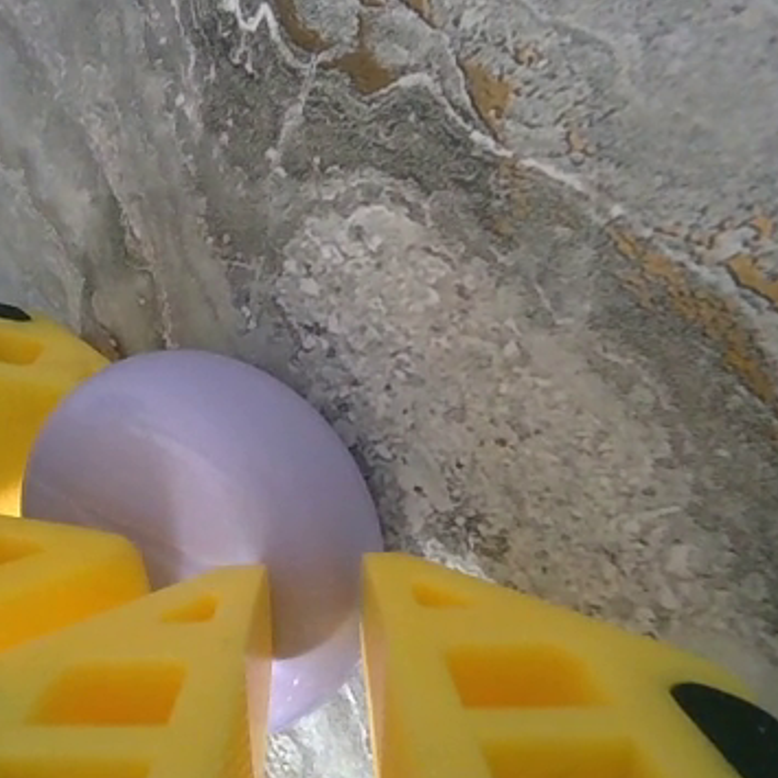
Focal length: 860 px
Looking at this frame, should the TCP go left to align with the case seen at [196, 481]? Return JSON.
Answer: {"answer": true}
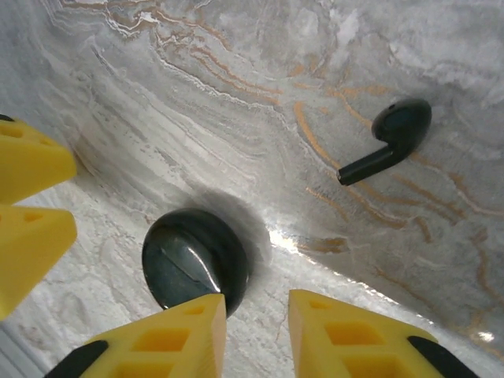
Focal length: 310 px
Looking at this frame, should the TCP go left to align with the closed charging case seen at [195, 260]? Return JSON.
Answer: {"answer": true}
